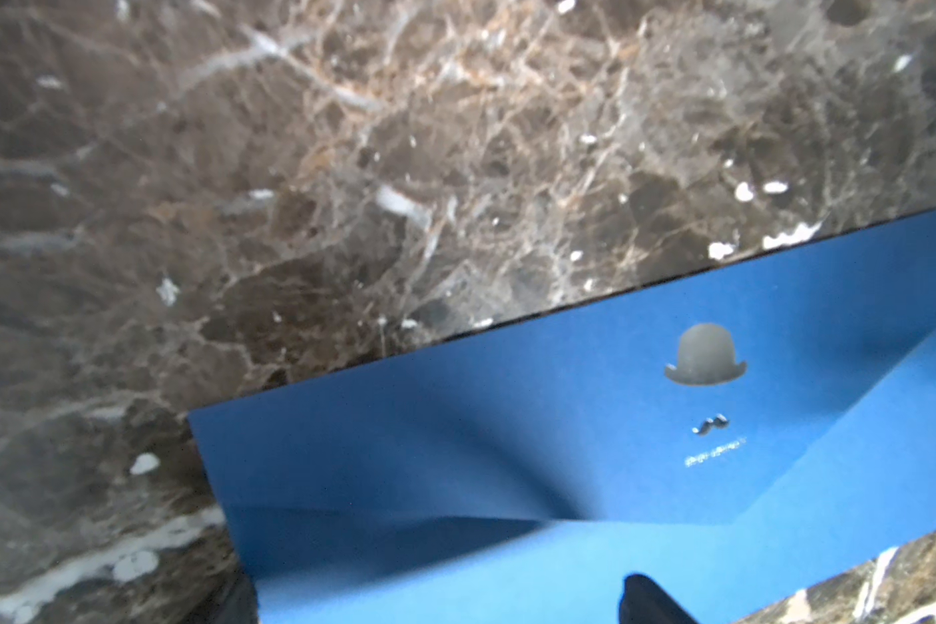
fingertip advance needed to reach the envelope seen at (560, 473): 0.02 metres
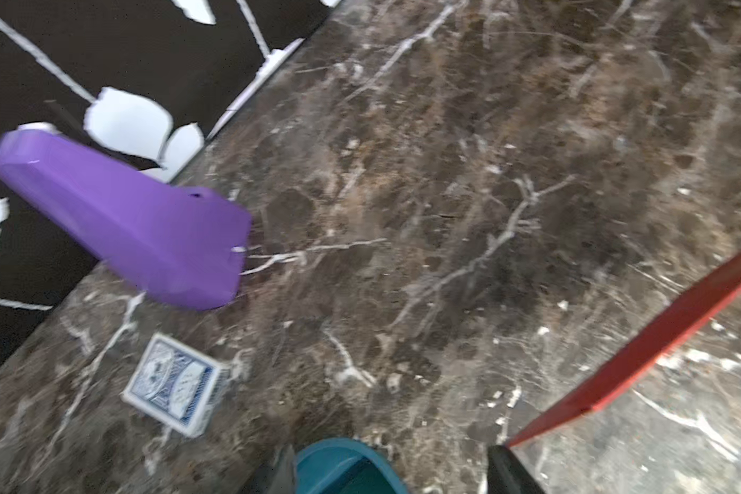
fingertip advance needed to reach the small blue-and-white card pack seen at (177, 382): 0.20 metres
